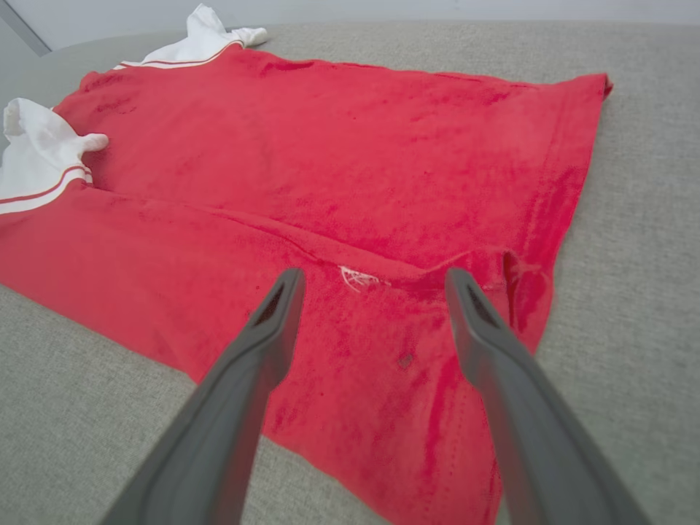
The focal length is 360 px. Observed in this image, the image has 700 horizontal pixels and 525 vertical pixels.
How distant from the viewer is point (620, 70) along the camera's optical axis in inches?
8.01

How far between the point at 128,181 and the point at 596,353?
290 millimetres

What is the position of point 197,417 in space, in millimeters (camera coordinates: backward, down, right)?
(-65, 28, -27)

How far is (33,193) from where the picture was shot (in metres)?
0.259

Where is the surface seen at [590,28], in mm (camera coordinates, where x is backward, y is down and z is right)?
(-241, -172, 175)

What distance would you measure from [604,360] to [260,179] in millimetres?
194

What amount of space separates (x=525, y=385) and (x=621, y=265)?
113mm

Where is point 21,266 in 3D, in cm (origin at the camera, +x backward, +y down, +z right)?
(-23.4, 0.3, -21.3)

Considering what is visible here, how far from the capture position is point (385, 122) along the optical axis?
21.7 centimetres

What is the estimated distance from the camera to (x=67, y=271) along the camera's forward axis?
217 mm

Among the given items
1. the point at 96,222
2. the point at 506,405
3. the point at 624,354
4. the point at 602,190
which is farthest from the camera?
the point at 96,222

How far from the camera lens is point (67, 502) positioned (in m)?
0.163

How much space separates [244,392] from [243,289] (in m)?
0.113

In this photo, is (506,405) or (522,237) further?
(522,237)

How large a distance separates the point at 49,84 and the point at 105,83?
0.559ft

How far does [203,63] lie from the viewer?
0.320 m

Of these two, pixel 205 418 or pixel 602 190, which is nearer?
pixel 205 418

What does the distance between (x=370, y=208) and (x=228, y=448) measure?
14.1 centimetres

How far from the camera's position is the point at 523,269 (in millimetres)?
142

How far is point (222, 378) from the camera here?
0.237ft

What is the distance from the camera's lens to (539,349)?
0.441 ft

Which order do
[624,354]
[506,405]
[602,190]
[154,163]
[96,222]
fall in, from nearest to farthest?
[506,405] < [624,354] < [602,190] < [96,222] < [154,163]

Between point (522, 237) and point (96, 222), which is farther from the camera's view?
point (96, 222)
